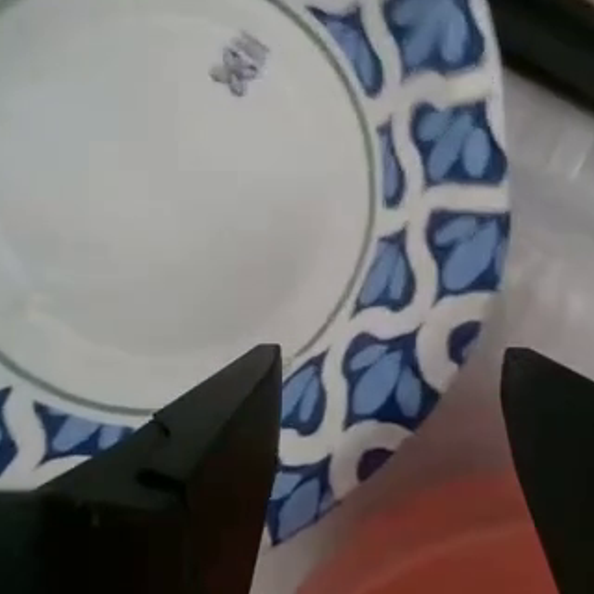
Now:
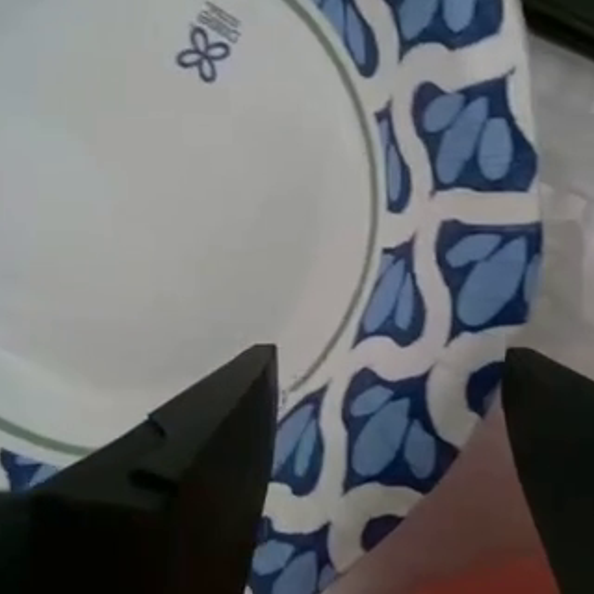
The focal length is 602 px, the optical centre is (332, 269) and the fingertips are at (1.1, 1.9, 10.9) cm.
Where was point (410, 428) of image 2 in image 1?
[402, 374]
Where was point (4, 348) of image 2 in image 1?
[42, 314]
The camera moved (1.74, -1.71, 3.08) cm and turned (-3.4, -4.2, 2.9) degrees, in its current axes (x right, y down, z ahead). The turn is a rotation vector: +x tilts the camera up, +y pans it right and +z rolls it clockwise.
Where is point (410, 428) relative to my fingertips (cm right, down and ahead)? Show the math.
In image 1: (402, 374)
Lens distortion: small
Without the rotation = (402, 374) rotated by (3.4, 4.2, -2.9) degrees = (451, 334)
Disparity in y = 334 - 428 = -94 px
Pixels from centre = 334 - 269 = 65 px
Depth = (focal length * move down - pixels from centre * move ahead) / disparity = (602 * (-1.71) - 65 * 3.08) / (-94) = (-1029.42 - 200.2) / (-94) = -1229.62 / (-94) = 13.1 cm
Right of the camera = (x - centre x) * depth / focal length = (410 - 332) * 13.1 / 602 = 1.7 cm
Down from the camera = (y - centre y) * depth / focal length = (428 - 269) * 13.1 / 602 = 3.5 cm
From the fingertips = (right, down, depth) - fingertips = (1.7, 3.5, 13.1) - (1.1, 1.9, 10.9) = (0.6, 1.6, 2.2) cm
Would closing now pinch that exact spot? no
